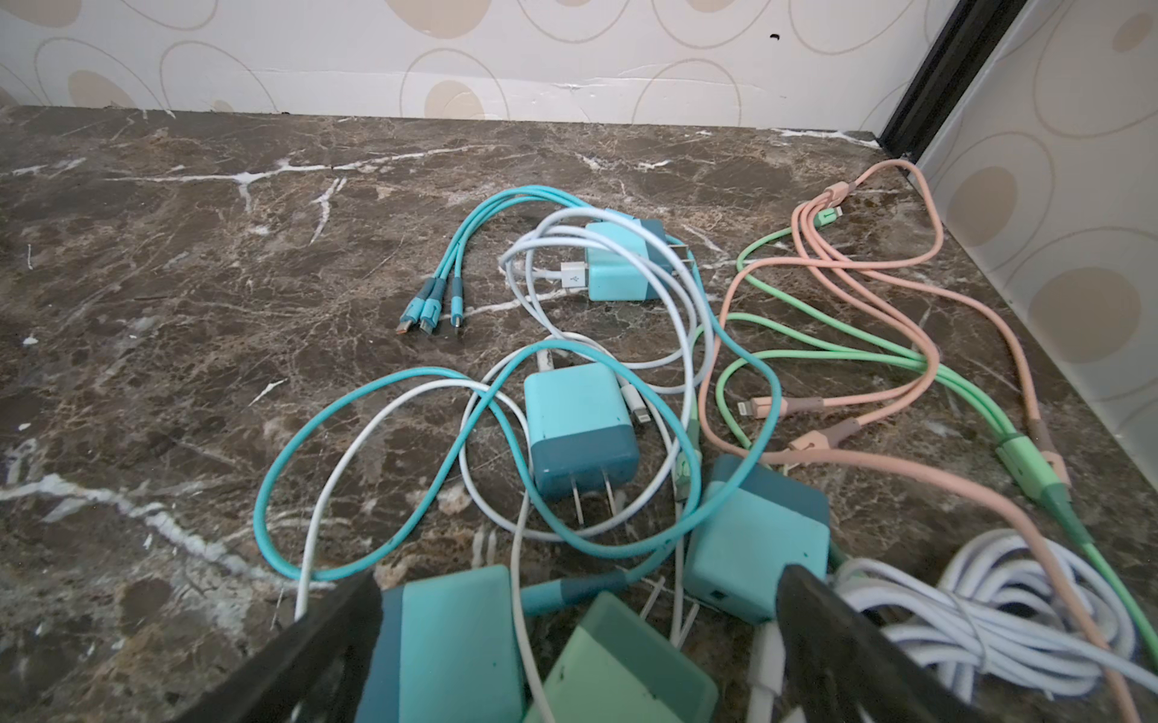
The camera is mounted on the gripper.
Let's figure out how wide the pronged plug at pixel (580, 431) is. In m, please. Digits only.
0.040

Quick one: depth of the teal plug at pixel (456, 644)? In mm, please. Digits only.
119

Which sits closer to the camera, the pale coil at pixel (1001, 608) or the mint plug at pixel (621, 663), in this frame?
mint plug

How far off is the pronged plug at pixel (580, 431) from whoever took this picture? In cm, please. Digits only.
15.6

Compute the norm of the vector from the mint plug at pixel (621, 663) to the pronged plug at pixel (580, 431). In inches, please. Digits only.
2.7

